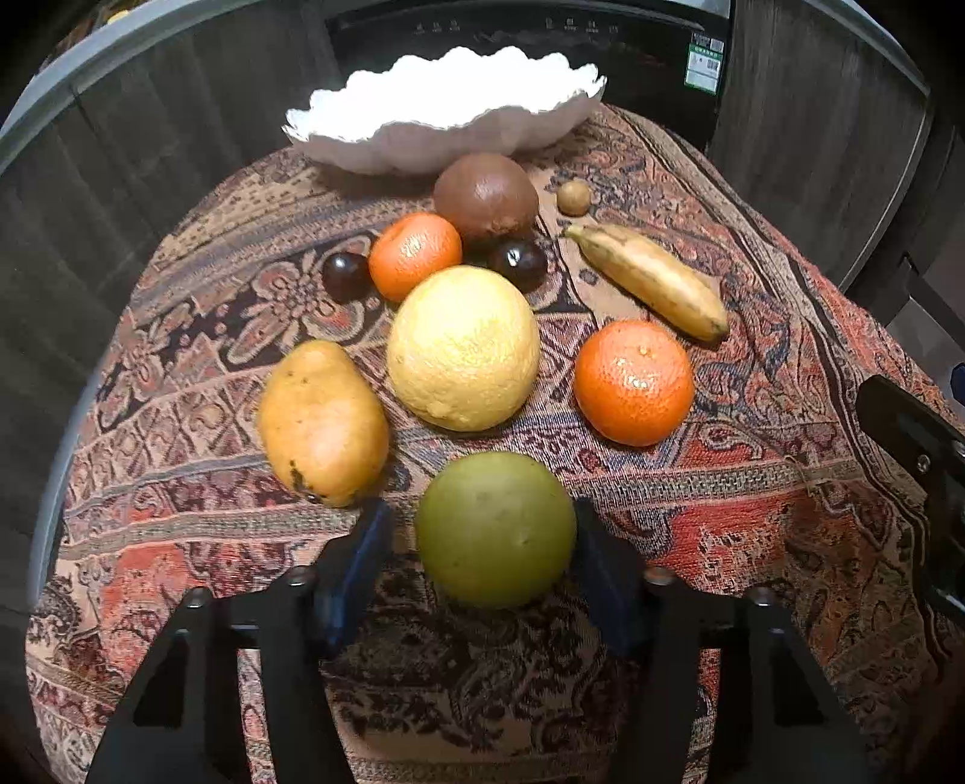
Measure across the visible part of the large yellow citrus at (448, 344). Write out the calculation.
True span ≈ 5.1 cm
Edges: (390, 330), (538, 367)
Span in pixels = √((538 - 390)² + (367 - 330)²) = 153 px
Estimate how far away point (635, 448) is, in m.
0.135
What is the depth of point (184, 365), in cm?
18.2
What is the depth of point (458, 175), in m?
0.167
